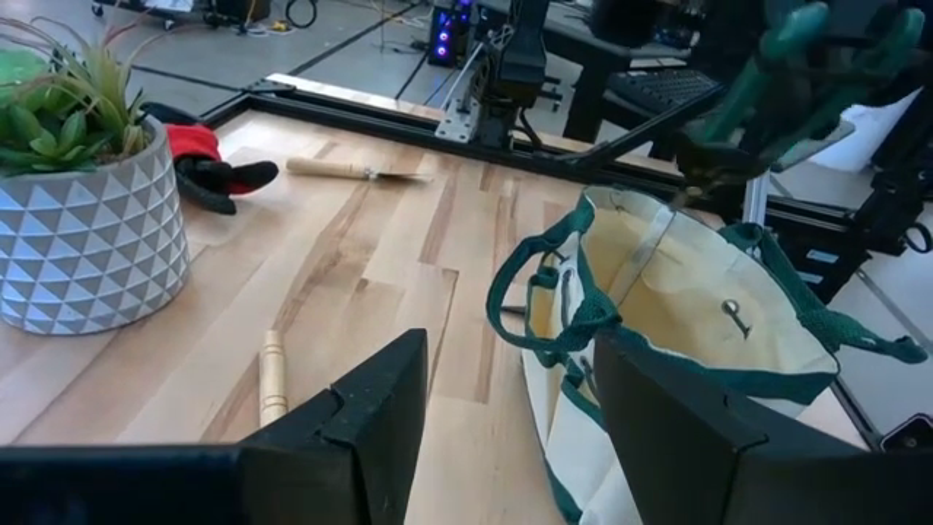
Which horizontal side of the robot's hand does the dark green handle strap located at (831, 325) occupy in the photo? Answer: right
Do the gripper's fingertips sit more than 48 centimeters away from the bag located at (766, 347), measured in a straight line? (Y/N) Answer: N
